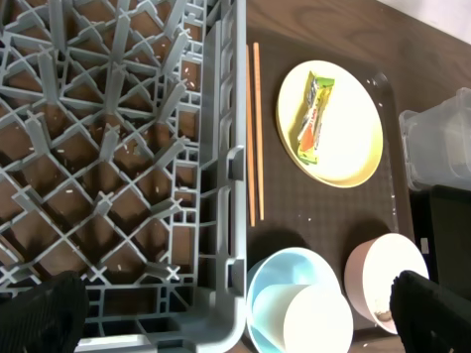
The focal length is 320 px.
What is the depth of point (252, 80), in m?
0.422
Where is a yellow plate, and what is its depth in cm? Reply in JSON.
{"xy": [349, 146], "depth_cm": 47.4}
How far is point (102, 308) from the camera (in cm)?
28.6
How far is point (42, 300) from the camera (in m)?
0.075
